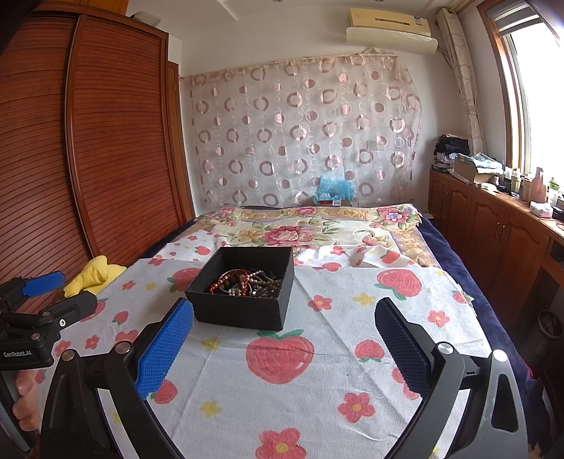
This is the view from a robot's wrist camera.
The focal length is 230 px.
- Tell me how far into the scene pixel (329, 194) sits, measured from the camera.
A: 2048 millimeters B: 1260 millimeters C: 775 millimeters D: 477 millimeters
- A
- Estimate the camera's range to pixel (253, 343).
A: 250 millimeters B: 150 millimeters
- A
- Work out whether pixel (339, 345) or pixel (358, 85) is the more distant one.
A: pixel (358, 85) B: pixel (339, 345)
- A
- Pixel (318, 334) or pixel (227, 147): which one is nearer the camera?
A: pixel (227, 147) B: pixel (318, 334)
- B
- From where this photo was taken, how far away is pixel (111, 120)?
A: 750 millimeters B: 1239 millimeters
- A
